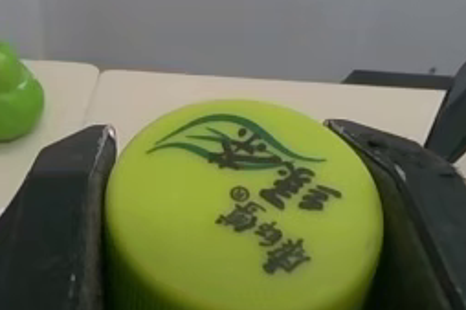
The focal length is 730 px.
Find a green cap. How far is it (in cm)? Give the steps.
Position in the image: (243, 211)
Endpoints: (109, 258), (377, 258)
Size in the image = 377 - 109 = 268 px
Actual size ≈ 2.7 cm
Distance from the camera = focal length · actual size / size in the image = 730 · 2.7 / 268 = 7.4 cm
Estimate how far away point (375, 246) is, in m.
0.07
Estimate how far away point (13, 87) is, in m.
0.55
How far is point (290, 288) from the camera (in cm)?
7.0
